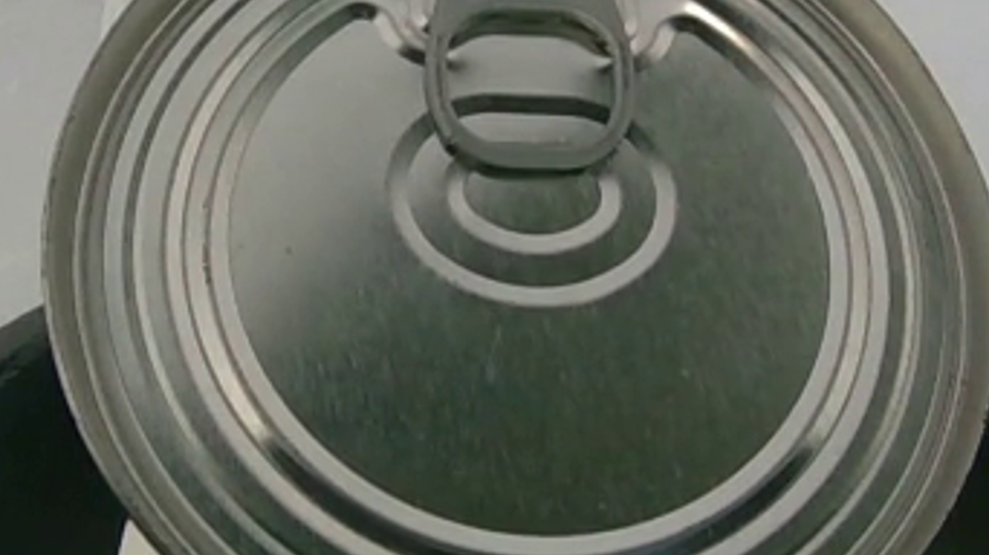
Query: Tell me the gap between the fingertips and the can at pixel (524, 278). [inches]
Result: Approx. 2.1 inches.
